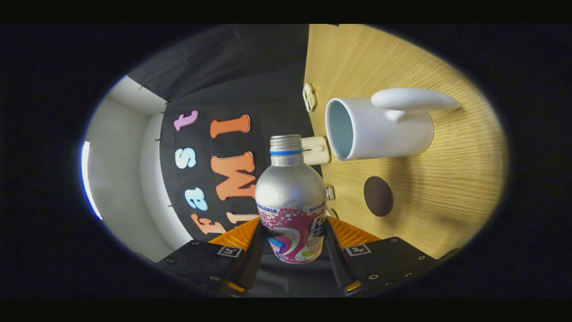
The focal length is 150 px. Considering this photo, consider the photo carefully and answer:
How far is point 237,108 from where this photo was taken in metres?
0.689

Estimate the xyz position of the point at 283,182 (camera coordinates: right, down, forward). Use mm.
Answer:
(-4, 13, 104)

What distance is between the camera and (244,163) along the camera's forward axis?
2.469 ft

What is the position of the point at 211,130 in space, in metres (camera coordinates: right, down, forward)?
(-0.432, -0.234, 0.714)

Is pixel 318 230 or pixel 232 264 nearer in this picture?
pixel 232 264

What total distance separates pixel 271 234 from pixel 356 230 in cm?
7.4

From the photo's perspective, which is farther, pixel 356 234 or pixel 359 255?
pixel 356 234

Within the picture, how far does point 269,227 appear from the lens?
0.114 meters

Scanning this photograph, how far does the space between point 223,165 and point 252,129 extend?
28.2cm

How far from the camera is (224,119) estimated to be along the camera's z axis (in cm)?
70.3

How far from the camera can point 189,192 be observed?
0.789m

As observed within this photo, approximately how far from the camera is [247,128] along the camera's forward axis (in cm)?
71.5

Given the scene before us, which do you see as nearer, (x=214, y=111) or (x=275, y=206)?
(x=275, y=206)

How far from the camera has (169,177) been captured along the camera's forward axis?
780 millimetres

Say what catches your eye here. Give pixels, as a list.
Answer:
- bench [429, 210]

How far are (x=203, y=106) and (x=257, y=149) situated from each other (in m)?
0.458

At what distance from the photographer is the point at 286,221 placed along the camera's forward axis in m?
0.104

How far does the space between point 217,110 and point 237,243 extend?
32.28 inches
